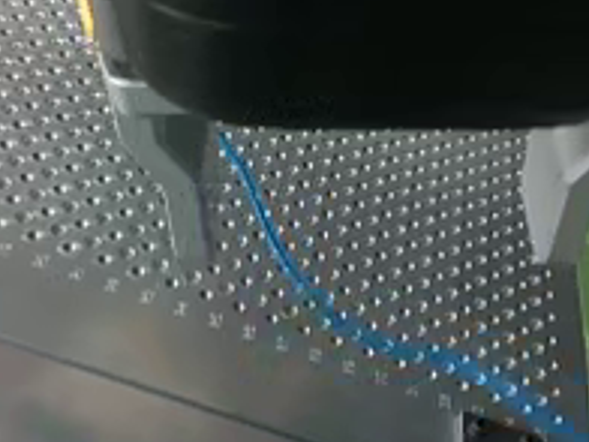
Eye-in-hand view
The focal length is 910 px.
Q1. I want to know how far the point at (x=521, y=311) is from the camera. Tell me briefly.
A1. 59.7 cm.

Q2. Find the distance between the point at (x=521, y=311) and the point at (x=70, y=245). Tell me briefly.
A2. Approximately 29.0 cm.

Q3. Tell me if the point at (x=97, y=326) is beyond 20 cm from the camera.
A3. Yes.

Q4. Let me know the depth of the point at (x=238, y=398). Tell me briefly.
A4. About 48.1 cm from the camera.

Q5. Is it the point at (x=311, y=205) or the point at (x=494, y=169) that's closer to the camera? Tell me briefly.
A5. It looks like the point at (x=311, y=205) is nearer.

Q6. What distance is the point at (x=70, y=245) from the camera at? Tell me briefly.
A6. Estimated at 51.3 cm.

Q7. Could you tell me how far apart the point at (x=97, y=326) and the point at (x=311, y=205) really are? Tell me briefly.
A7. I get 17.6 cm.

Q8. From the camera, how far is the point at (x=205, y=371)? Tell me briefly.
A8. It's roughly 48.6 cm from the lens.

